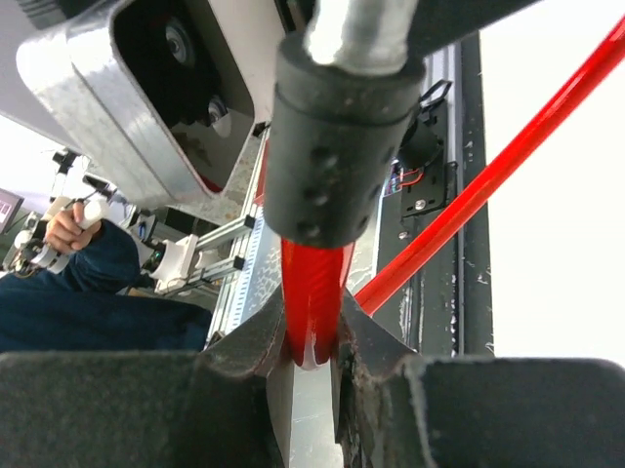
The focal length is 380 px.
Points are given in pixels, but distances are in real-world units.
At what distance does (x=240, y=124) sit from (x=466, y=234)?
1.387 ft

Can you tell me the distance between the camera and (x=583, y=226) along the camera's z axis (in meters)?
0.374

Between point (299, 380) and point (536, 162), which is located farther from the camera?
point (299, 380)

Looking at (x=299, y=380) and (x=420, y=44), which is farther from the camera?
(x=299, y=380)

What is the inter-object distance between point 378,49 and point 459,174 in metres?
0.514

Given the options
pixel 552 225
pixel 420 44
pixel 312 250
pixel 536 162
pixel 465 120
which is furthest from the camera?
pixel 465 120

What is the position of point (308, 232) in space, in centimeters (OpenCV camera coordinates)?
(-0.1, -0.1, 6.5)

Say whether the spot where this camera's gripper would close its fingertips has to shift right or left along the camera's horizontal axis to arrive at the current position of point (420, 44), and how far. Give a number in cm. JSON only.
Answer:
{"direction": "right", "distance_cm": 2.7}

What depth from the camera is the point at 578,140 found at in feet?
1.355

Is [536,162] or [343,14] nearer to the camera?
[343,14]

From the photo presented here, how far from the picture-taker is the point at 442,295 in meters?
0.459

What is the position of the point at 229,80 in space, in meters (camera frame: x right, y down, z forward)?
(-0.023, -0.042, 0.101)

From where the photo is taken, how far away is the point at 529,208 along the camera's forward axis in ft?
1.390

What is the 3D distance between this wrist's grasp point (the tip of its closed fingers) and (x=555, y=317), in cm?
31.6

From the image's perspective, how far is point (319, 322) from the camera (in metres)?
0.090

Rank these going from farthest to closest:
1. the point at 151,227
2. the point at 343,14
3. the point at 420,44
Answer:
1. the point at 151,227
2. the point at 420,44
3. the point at 343,14

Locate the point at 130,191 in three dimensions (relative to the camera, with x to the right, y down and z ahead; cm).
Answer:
(-4.3, -1.1, 8.8)

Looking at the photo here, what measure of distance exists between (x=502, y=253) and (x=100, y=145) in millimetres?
431

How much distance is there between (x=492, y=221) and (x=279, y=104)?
0.452m

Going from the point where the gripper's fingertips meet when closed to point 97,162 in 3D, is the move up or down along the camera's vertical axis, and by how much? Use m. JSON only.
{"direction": "up", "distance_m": 0.035}

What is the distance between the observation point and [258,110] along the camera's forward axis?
0.110 metres

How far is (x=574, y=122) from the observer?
0.425 m

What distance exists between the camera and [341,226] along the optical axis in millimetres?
64

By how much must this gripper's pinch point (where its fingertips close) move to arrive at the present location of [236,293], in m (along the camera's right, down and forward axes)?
(-0.171, 0.102, 0.681)

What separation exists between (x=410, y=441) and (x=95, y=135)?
8.0 centimetres

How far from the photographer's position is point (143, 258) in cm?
102.6
